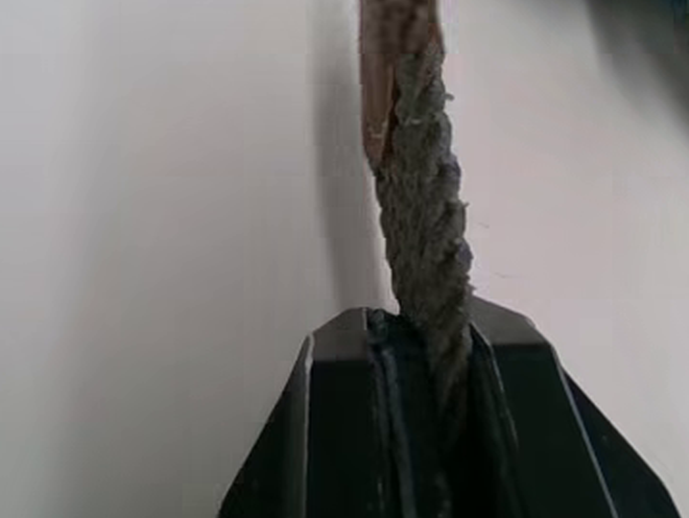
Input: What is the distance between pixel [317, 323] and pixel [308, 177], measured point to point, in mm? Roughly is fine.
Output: 25 millimetres
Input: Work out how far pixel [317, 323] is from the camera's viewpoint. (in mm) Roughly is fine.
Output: 111 millimetres
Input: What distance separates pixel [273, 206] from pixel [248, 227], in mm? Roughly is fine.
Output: 5 millimetres
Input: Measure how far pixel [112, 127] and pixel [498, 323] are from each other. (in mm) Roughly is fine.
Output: 76 millimetres
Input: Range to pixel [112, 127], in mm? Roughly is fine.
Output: 121 millimetres
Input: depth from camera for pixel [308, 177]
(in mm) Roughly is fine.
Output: 121 millimetres
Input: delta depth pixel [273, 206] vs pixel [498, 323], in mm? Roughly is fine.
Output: 46 millimetres
